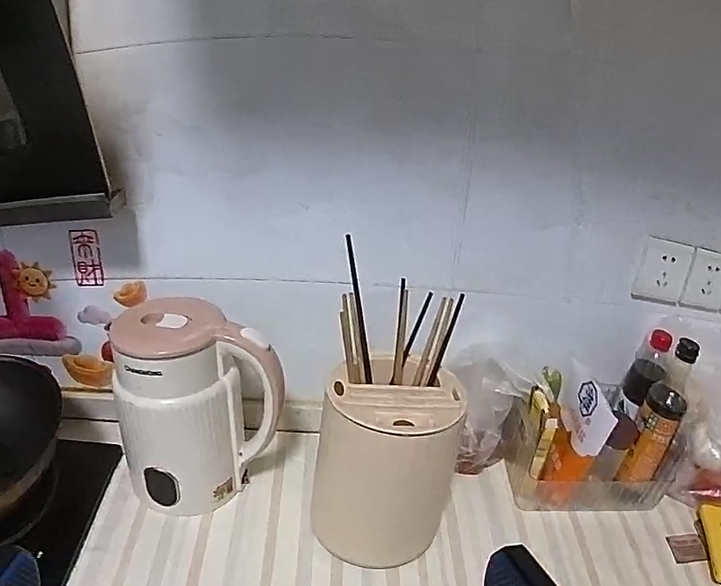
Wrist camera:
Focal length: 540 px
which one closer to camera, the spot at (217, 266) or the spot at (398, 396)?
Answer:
spot at (398, 396)
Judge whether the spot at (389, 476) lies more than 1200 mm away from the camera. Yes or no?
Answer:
No.
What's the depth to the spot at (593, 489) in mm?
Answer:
645
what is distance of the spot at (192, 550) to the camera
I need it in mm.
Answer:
547
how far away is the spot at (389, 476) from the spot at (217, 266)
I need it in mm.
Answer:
336
